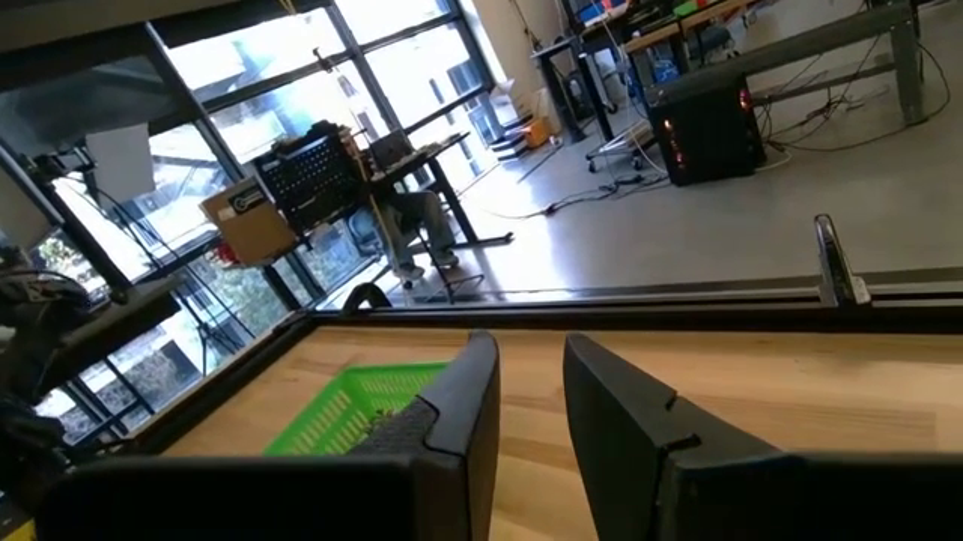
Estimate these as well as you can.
The separation between the fingertips and the green basket at <369, 389> measures 37 centimeters.
